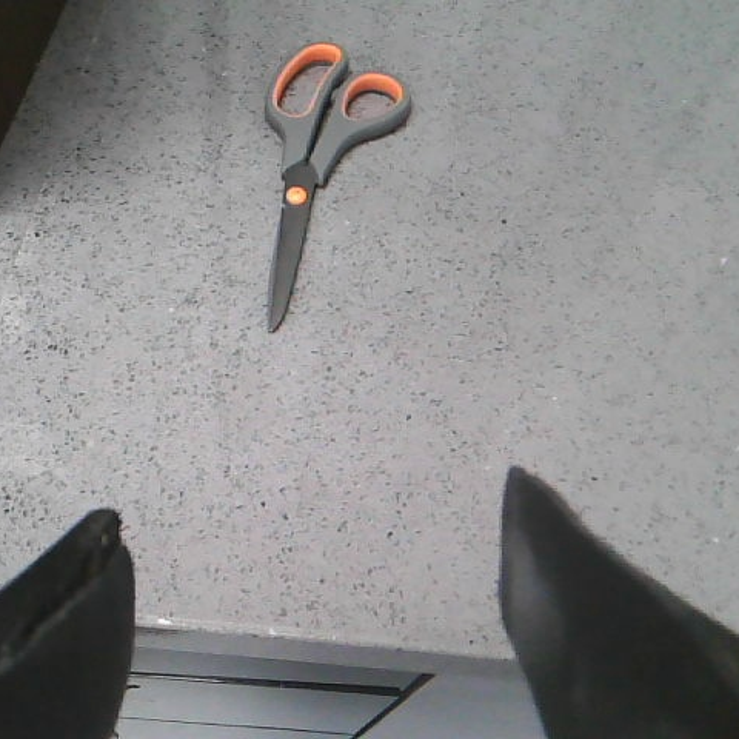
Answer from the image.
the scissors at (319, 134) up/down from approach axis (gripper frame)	1.4in up.
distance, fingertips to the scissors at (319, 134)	13.0in.
